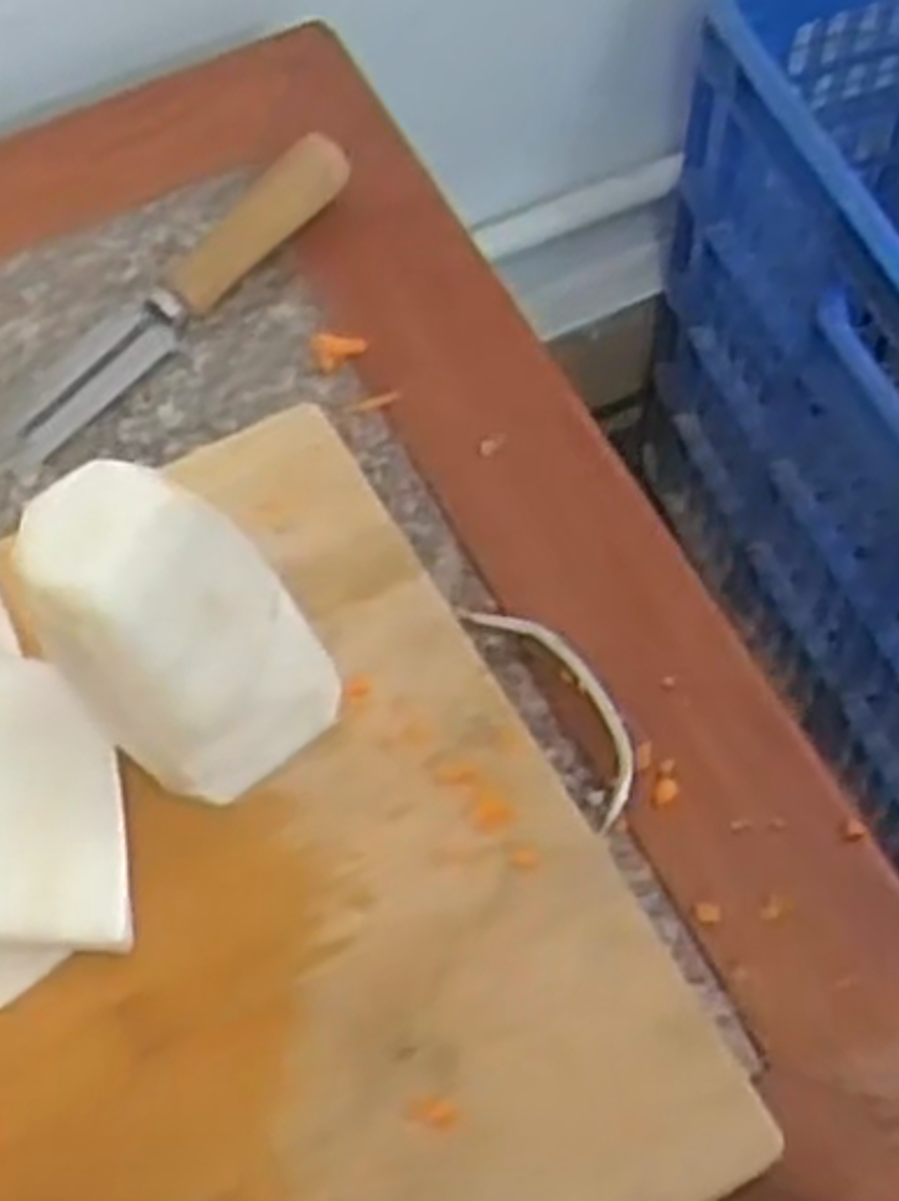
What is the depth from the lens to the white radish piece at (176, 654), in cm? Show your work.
Opposite edges: (53, 483), (282, 764)
Physical size parallel to the image plane ~ 9.5 cm
Apparent size = sqrt((282 - 53)**2 + (764 - 483)**2) = 362 px
Focal length ~ 1630 px
Distance from the camera = focal length * physical size / apparent size = 1630 * 9.5 / 362 = 42.8 cm
